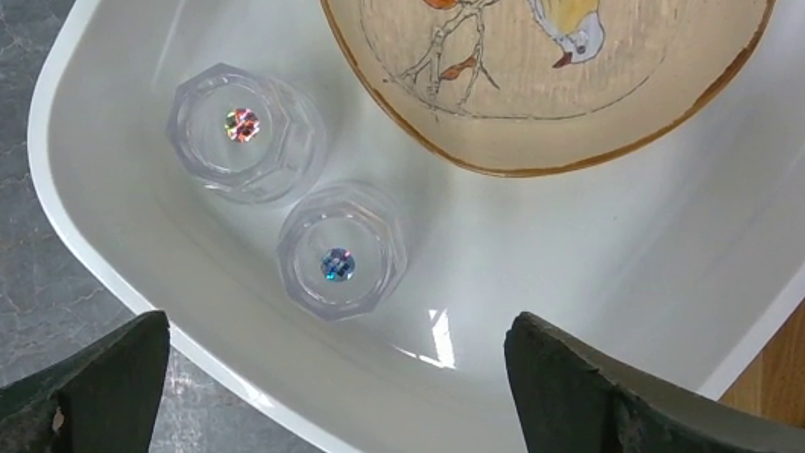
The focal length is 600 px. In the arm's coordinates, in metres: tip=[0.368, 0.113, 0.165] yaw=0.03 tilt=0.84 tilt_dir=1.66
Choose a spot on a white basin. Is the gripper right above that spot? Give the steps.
White basin: pixel (672, 254)
Where the gripper would land: (349, 293)
Gap right in the picture ≈ 0.147 m
Gap up in the picture ≈ 0.012 m
Picture right, in the arm's axes = (cos(yaw), sin(yaw)) = (cos(0.03), sin(0.03)) = (1.000, 0.030)
Picture up, in the arm's axes = (-sin(yaw), cos(yaw)) = (-0.030, 1.000)
Move = gap right · picture right + gap up · picture up = 0.147 · (1.000, 0.030) + 0.012 · (-0.030, 1.000) = (0.147, 0.016) m
Target = tip + move = (0.368, 0.113) + (0.147, 0.016) = (0.515, 0.129) m
Length of the move = √(0.147² + 0.016²) = 0.148 m
Lined up (within 0.02 m)? 0.148 ≥ 0.02, so no
